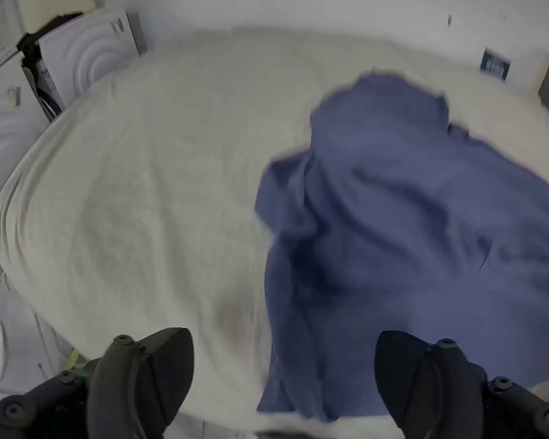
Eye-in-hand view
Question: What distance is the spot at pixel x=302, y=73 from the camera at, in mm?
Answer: Somewhere near 383 mm.

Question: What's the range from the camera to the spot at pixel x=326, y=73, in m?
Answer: I'd say 0.384 m.

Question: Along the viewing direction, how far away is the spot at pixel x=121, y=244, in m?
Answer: It's 0.203 m away.

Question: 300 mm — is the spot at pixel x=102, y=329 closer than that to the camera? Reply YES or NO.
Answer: YES

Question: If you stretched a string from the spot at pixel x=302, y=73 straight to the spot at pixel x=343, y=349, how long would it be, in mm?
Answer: That's roughly 447 mm.

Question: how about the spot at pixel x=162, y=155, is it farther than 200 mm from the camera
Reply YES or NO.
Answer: YES

